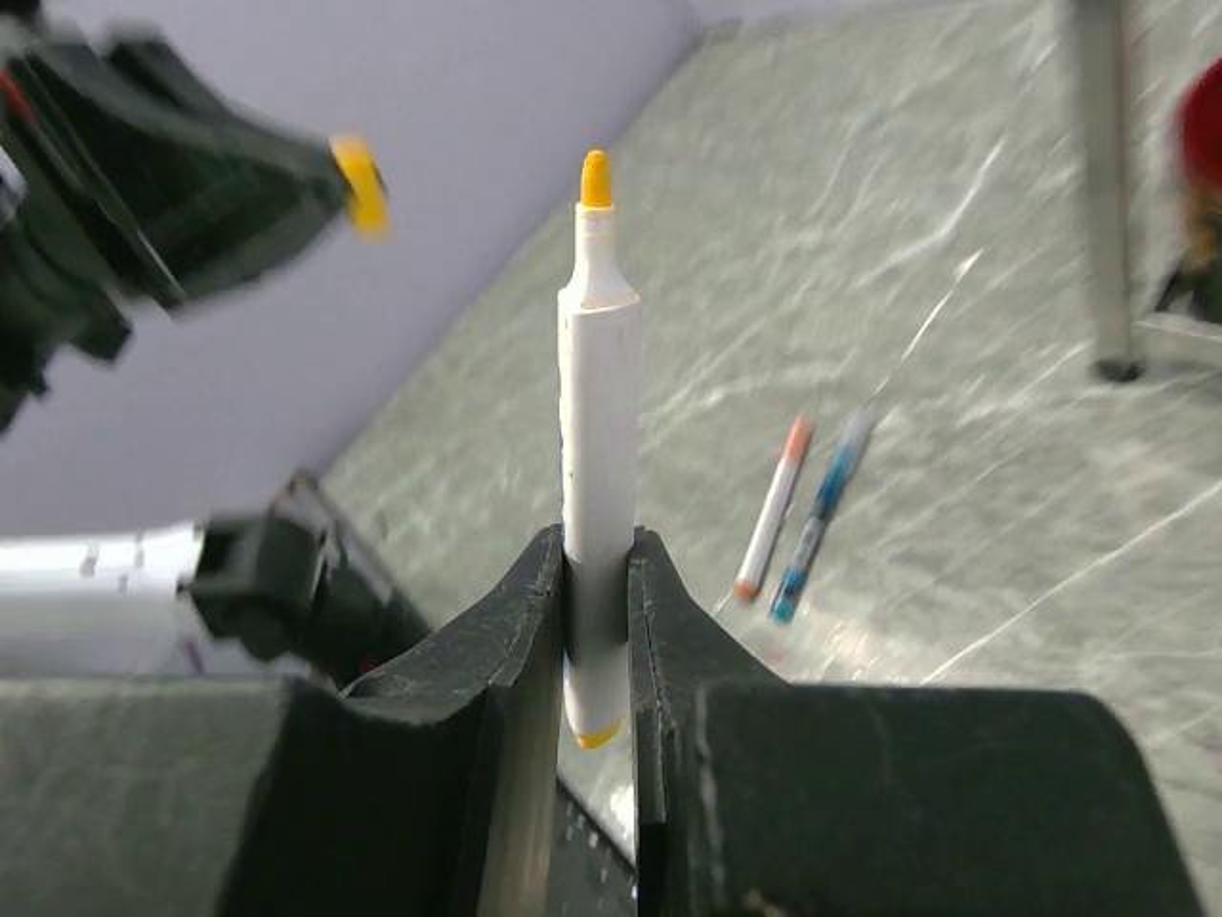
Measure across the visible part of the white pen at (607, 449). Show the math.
True size ≈ 1.2 cm
Edges: (562, 449), (636, 449)
Size in pixels = 636 − 562 = 74 px
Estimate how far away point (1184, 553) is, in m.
0.336
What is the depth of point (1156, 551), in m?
0.343
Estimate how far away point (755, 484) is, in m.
0.488
